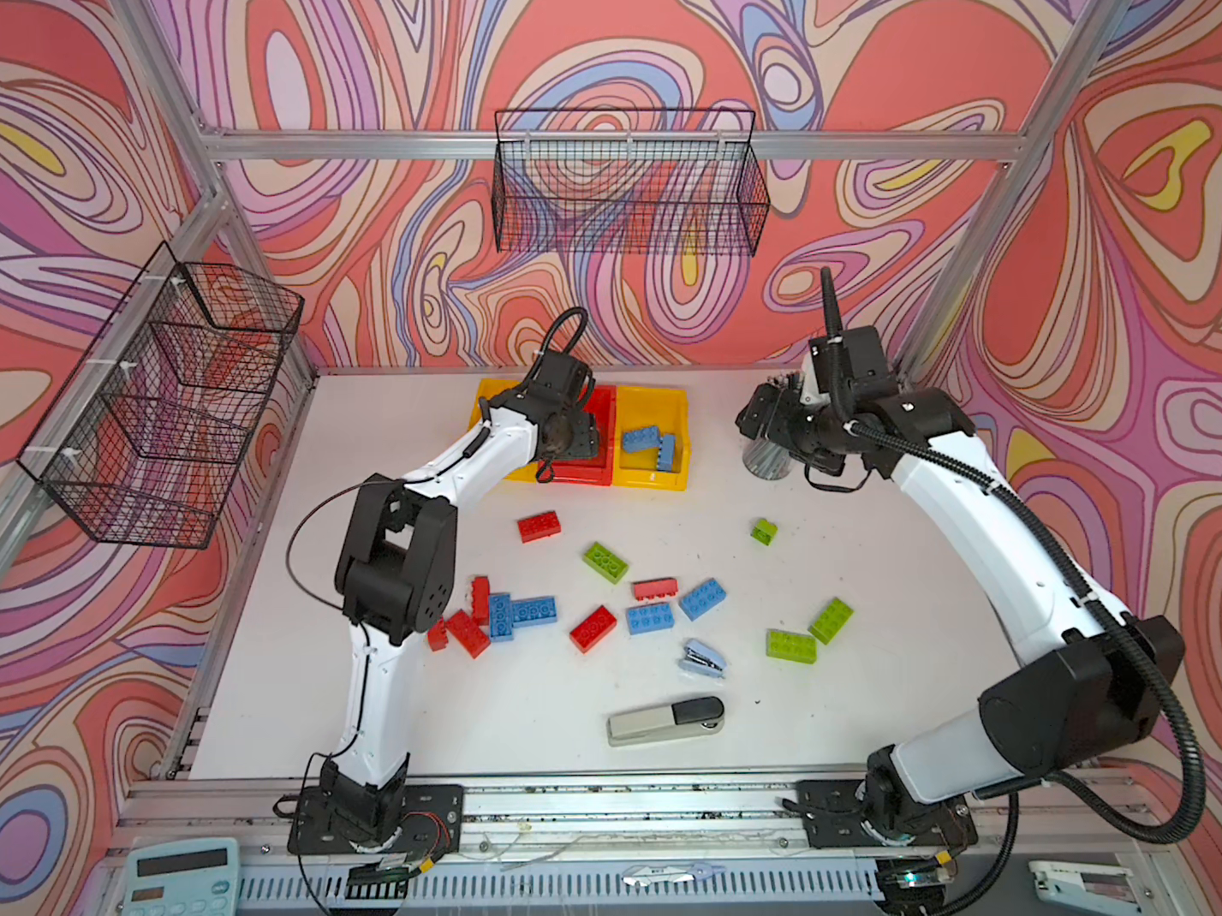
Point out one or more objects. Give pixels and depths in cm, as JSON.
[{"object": "green lego brick angled", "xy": [835, 615], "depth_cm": 90.1}, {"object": "green lego brick", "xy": [797, 648], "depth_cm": 86.7}, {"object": "red flat lego brick", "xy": [649, 588], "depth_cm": 92.5}, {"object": "white device", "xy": [1089, 888], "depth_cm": 69.1}, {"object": "blue lego brick", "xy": [651, 616], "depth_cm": 90.2}, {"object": "red lego brick", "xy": [586, 633], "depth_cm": 87.8}]
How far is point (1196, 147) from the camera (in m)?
0.687
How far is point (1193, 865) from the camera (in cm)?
69.9
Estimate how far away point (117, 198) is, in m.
0.780
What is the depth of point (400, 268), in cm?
111.7
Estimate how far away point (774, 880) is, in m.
0.708
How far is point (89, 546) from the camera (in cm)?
71.9
